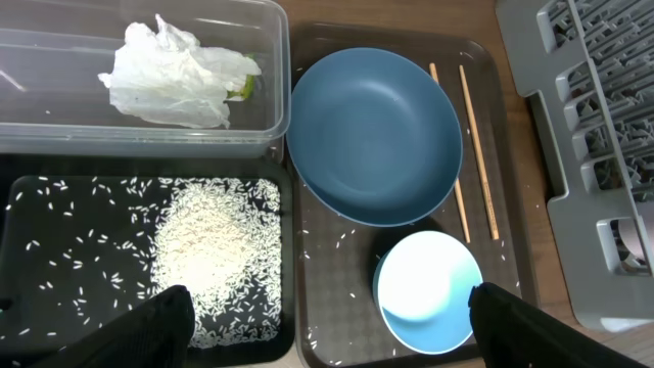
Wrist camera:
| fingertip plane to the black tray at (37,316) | 0.135 metres. |
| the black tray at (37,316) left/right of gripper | Left. |
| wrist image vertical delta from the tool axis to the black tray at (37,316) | Down: 0.157 metres. |
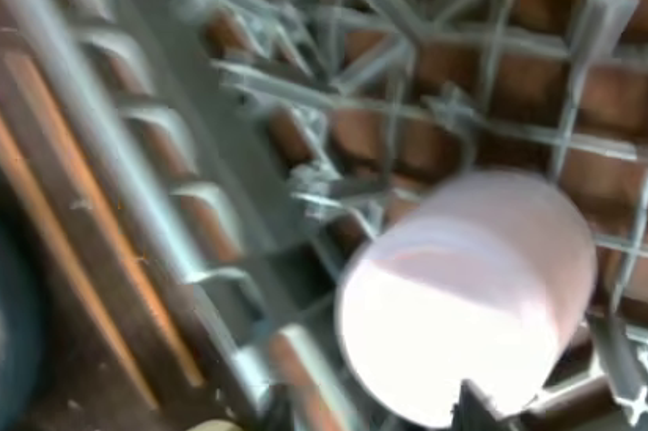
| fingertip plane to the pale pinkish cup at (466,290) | 0.035 metres. |
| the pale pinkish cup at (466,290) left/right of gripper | Right. |
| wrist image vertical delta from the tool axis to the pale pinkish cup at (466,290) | Up: 0.009 metres. |
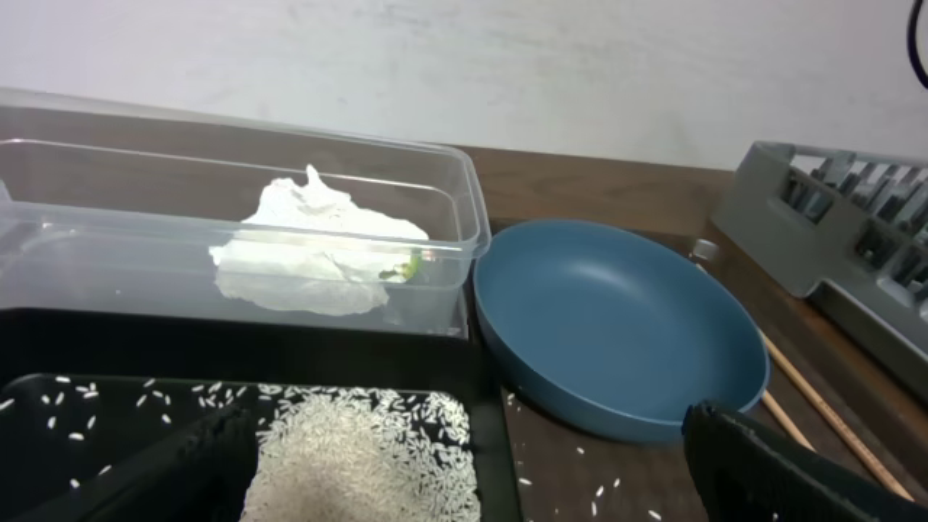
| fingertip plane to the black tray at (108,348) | 0.133 metres. |
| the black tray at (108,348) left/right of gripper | Left. |
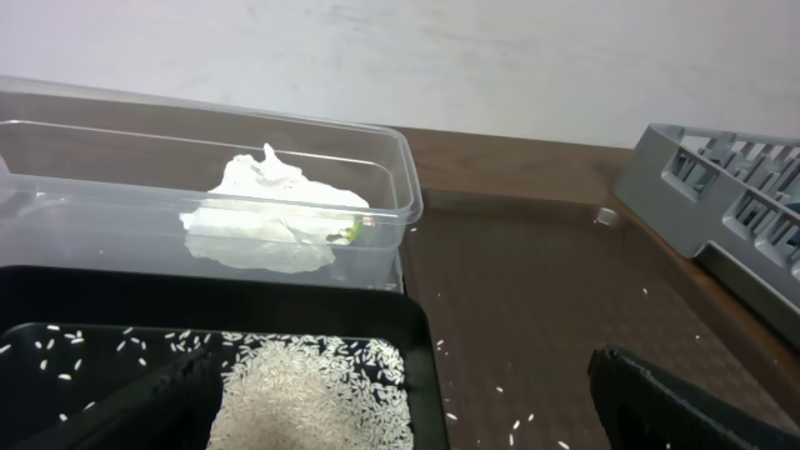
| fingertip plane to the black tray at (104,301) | 0.133 metres. |
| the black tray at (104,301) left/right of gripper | Left. |
